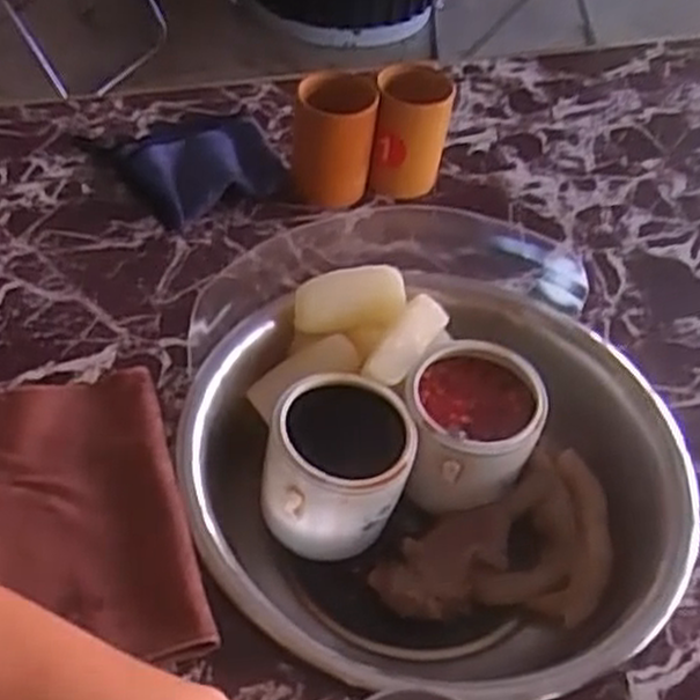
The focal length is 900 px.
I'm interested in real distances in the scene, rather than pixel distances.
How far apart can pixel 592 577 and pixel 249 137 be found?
0.604 m

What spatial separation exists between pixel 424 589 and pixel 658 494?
221 millimetres

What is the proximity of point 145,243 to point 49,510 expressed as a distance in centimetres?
30.7

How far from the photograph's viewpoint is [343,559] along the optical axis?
2.736 feet

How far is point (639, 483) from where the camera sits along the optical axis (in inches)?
31.63

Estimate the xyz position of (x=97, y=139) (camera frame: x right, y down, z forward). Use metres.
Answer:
(-0.291, -0.242, 1.029)

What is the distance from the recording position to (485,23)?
2.718 metres

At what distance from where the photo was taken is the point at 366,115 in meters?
0.923

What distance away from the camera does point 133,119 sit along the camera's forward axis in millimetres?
1061

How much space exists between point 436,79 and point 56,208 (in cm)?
41.6

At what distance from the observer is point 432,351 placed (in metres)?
0.846

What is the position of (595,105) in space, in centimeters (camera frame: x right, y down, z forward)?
(30.9, -30.8, 116.7)

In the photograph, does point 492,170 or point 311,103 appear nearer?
point 311,103

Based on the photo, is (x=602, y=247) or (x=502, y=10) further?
(x=502, y=10)

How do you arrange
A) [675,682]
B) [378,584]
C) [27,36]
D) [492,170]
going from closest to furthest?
[675,682] → [378,584] → [492,170] → [27,36]

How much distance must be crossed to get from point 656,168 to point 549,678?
0.670 m

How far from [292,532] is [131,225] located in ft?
1.165

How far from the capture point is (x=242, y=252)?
905 mm

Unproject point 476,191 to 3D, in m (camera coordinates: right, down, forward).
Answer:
(0.144, -0.181, 1.045)

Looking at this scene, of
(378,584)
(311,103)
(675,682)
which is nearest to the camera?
(675,682)

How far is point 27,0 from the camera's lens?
8.584 feet

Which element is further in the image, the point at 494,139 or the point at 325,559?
the point at 494,139

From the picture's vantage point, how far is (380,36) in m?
2.655
